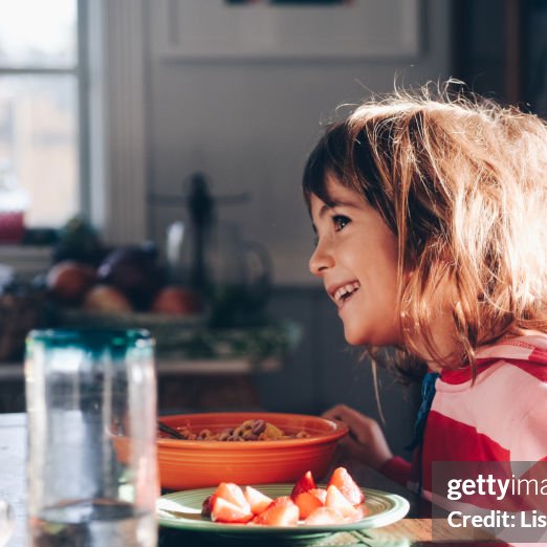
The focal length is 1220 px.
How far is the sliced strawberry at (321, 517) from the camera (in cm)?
81.3
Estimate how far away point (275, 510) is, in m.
0.802
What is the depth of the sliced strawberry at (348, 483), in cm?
86.0
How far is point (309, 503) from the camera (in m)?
0.832
